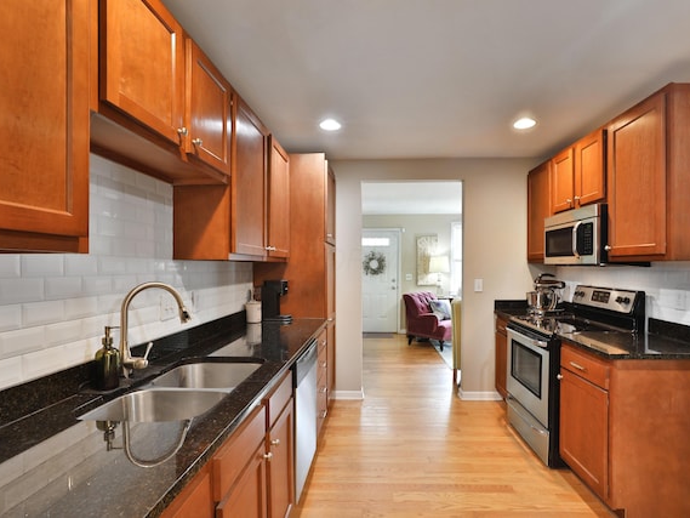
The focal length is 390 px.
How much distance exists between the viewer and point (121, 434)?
40.1 inches

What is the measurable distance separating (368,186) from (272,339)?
10.1 ft

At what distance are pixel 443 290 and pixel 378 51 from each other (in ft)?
19.3

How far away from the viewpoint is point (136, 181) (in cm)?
171

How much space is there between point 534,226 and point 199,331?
9.68 ft

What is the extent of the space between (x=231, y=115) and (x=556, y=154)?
2.74m

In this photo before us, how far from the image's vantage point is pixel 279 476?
170 centimetres

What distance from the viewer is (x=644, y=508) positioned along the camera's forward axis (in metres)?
1.90

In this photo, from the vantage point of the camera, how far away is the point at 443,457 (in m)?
2.60

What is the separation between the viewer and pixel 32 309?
1190 mm

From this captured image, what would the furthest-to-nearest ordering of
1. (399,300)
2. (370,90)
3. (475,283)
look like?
(399,300) > (475,283) > (370,90)

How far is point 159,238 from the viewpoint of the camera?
74.1 inches

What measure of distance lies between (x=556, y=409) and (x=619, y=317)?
0.80 m

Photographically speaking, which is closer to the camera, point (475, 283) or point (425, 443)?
point (425, 443)

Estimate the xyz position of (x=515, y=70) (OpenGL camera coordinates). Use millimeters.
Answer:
(900, 987, -1994)

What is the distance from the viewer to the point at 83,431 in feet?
3.44

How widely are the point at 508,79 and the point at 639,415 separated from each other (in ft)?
6.18

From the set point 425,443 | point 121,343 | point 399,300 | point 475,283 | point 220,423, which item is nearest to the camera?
point 220,423

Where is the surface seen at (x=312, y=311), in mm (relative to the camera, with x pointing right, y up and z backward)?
(-263, -426, -3159)

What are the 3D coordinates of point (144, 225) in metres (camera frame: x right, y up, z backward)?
(-0.90, 0.15, -1.77)

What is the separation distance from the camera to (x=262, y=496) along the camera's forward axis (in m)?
1.45

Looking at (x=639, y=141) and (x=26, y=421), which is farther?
(x=639, y=141)

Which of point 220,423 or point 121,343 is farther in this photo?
point 121,343
